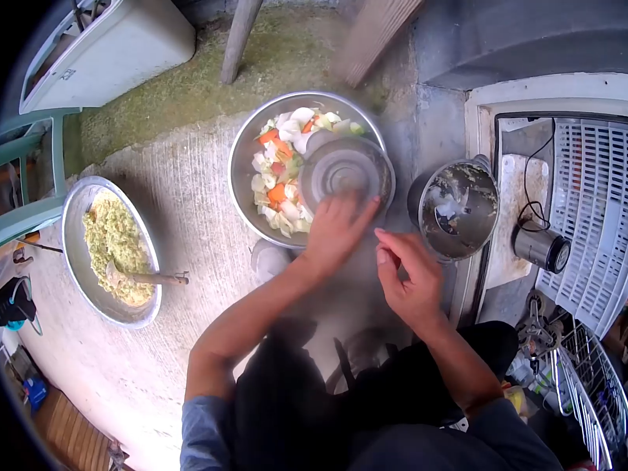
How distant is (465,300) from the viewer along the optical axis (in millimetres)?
486

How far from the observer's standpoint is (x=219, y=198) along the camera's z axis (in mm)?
497

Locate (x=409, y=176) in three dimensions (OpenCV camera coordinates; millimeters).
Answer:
(190, -120, 452)

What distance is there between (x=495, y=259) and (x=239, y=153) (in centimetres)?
59.4

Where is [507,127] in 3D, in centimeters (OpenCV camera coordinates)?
(38.1, -22.5, 33.5)

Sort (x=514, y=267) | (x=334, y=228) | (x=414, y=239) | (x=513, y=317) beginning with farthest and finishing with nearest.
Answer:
(x=513, y=317)
(x=514, y=267)
(x=334, y=228)
(x=414, y=239)

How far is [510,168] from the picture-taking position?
1.231 feet

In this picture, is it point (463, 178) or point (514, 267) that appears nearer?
point (463, 178)

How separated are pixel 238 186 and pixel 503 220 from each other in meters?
0.556

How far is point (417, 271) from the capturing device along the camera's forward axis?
24.2cm

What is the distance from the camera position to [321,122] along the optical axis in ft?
1.407

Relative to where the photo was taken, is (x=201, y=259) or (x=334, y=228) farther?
(x=201, y=259)

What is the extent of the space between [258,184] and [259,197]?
2.5 cm

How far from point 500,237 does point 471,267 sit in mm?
101

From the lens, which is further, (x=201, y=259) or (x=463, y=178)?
(x=201, y=259)

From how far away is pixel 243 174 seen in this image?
1.436 feet

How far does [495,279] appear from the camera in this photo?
47.2cm

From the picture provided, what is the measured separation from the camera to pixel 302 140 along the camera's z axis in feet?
1.406

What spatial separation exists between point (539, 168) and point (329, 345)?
729mm

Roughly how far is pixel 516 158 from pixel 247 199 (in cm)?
57.5

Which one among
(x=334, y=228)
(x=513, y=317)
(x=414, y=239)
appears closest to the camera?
(x=414, y=239)

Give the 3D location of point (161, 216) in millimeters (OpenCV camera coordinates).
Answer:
(-366, -43, 493)

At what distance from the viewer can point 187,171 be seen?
470 mm
